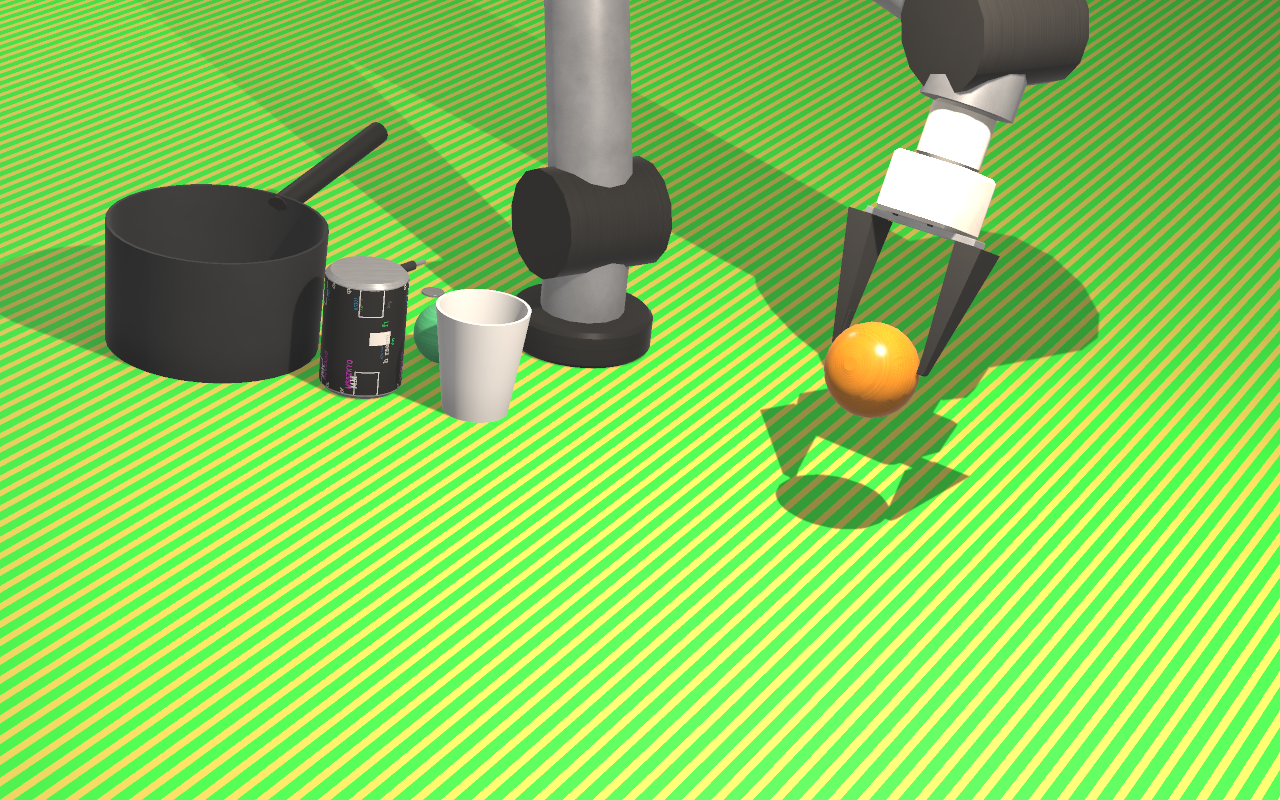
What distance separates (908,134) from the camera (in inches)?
131.73

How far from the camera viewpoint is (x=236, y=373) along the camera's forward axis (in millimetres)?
2490

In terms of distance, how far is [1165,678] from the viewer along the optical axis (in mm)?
2172

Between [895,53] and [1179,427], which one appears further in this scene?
[895,53]

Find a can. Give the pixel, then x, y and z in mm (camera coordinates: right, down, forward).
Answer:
(363, 327), at (-242, -64, 2459)

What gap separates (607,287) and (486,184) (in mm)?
467

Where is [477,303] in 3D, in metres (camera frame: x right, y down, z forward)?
(-0.144, -0.086, 2.496)

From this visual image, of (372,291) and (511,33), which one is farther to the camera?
(511,33)

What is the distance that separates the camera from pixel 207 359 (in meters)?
2.478

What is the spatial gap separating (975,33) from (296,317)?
67.9 centimetres

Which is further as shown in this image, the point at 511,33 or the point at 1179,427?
the point at 511,33

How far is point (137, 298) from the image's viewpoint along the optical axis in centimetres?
247.3

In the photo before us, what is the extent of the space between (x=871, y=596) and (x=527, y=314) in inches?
16.55

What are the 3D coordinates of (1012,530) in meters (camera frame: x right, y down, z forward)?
(0.316, 0.111, 2.385)

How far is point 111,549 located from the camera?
7.171ft

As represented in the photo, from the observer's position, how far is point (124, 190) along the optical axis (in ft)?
9.525

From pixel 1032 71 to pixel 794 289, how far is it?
0.630 meters

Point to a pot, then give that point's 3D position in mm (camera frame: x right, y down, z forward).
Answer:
(221, 300), at (-366, -87, 2455)

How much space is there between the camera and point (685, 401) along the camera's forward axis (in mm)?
2560
